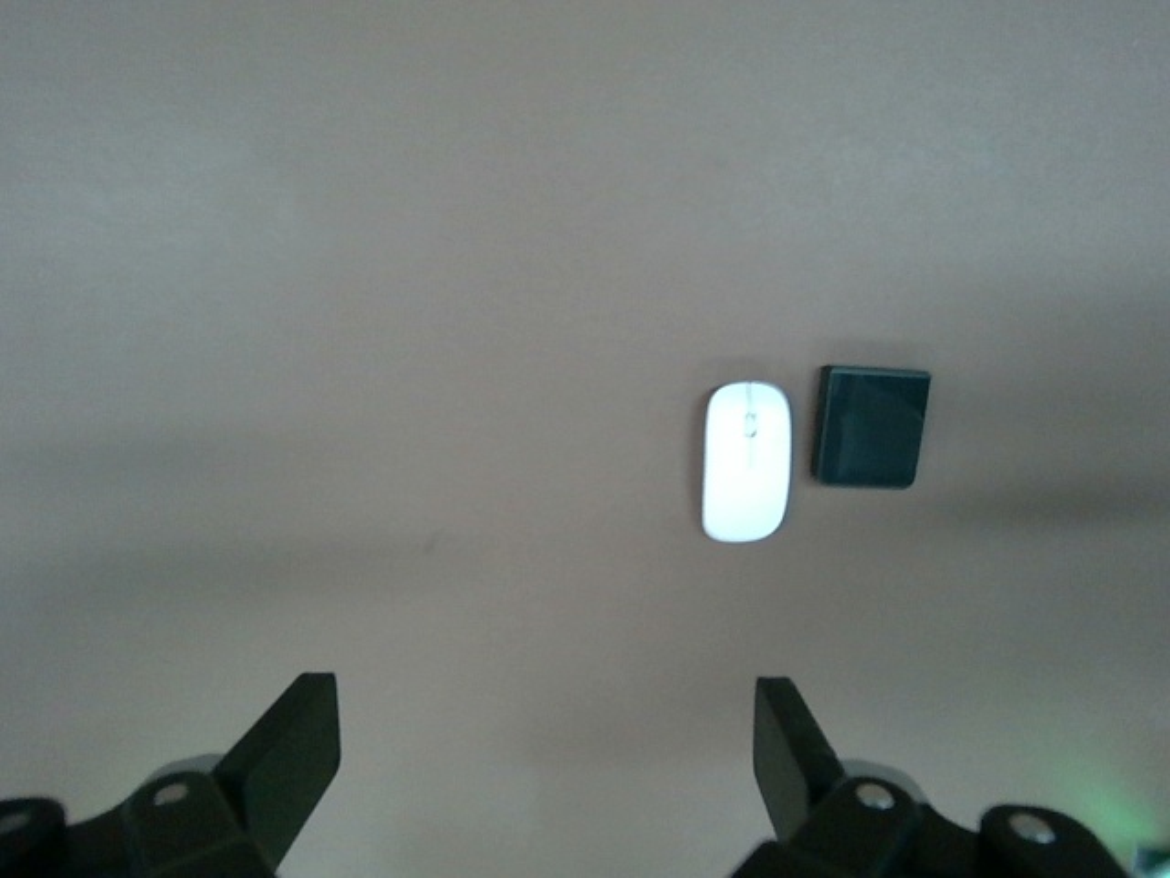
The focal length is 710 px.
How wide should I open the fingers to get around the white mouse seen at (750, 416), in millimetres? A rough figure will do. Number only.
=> 59
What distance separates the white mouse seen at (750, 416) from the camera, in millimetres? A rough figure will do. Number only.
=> 473
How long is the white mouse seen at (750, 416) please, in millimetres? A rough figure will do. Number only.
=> 109
